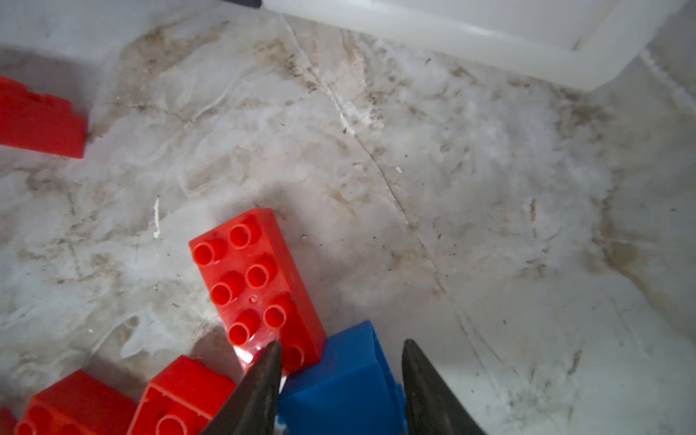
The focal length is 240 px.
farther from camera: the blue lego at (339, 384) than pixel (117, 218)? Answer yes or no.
No.
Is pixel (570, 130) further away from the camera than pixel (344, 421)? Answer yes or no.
Yes.
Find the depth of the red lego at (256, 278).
3.9 inches.
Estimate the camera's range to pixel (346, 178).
4.5 inches.
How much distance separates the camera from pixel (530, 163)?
4.3 inches.
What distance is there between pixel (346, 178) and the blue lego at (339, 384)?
3.0 inches.
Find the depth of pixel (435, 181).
4.4 inches.
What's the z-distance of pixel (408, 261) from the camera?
4.5 inches.
